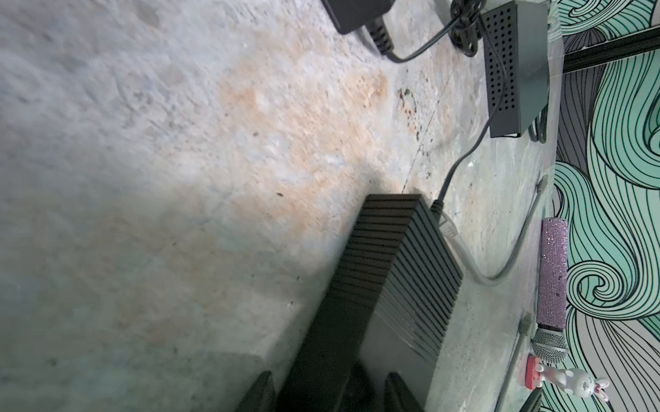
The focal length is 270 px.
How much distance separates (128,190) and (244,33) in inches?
2.21

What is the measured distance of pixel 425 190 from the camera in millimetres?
177

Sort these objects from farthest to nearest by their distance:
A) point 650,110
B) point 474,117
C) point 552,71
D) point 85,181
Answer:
point 650,110 → point 552,71 → point 474,117 → point 85,181

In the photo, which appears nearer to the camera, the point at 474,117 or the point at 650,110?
the point at 474,117

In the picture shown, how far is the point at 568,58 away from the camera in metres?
0.703

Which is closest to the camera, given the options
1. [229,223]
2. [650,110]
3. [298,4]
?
[229,223]

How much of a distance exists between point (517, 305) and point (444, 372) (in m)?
0.260

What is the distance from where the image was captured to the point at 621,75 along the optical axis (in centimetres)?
65.0

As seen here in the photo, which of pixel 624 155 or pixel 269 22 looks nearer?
pixel 269 22

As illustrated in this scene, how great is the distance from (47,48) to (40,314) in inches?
2.00

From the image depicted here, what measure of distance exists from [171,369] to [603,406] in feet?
2.784

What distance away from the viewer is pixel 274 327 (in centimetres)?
9.5

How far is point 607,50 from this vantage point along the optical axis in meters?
0.658

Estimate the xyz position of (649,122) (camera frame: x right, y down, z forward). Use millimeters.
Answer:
(675, -162, 602)

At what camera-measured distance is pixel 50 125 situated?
0.188 feet

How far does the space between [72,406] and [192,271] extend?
3.6cm

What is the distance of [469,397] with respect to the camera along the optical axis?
9.88 inches

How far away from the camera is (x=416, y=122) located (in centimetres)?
16.9

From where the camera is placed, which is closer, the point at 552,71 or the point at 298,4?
the point at 298,4

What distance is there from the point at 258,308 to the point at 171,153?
0.170ft

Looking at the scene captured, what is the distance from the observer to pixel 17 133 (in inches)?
2.12

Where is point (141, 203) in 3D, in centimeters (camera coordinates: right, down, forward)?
(-4.7, 0.0, 6.8)

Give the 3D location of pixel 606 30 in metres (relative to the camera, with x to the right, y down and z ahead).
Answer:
(0.604, -0.354, 0.636)
